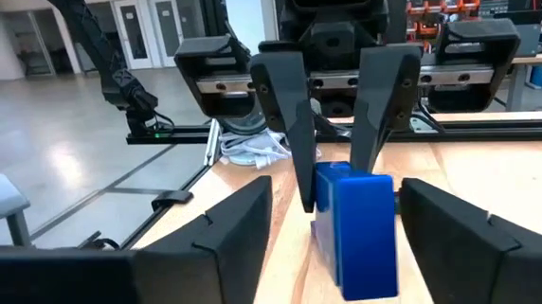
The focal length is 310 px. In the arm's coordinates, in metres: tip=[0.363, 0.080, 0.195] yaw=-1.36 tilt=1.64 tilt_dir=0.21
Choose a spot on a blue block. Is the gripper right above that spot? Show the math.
Blue block: at (354, 226)
Spot straight below the gripper: (333, 186)
Offset right in the image ≈ 0.004 m
Offset up in the image ≈ -0.025 m
Image right, in the arm's axes = (cos(yaw), sin(yaw)) = (cos(-1.36), sin(-1.36)) = (0.209, -0.978)
Image up, in the arm's axes = (-sin(yaw), cos(yaw)) = (0.978, 0.209)
Move = offset right * image right + offset up * image up = 0.004 * (0.209, -0.978) + (-0.025) * (0.978, 0.209) = (-0.024, -0.009) m
Target = tip + move = (0.363, 0.080) + (-0.024, -0.009) = (0.339, 0.071) m
Length of the move = sqrt((-0.024)^2 + (-0.009)^2) = 0.026 m
Lined up (within 0.02 m)? 0.026 >= 0.02, so no
